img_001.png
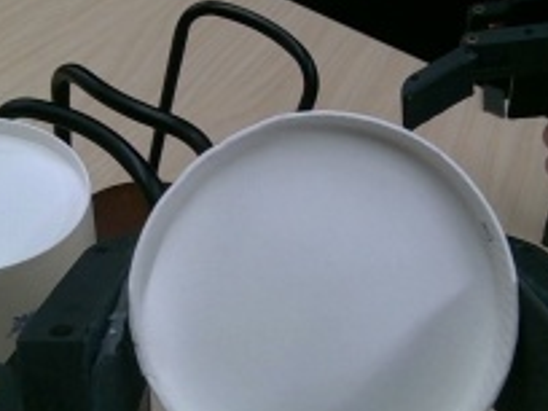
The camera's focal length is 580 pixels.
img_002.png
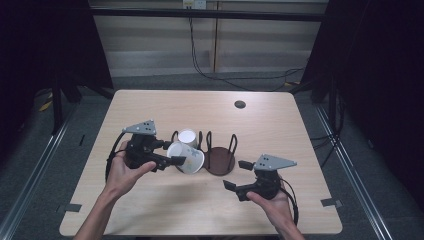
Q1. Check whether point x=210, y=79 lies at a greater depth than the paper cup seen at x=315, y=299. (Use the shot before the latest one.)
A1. yes

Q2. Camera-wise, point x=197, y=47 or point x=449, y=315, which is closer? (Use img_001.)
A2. point x=449, y=315

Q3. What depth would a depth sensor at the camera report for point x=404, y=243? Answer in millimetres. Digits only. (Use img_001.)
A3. 82

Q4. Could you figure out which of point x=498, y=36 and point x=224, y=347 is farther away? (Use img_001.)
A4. point x=498, y=36

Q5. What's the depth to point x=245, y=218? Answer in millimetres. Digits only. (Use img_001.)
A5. 82

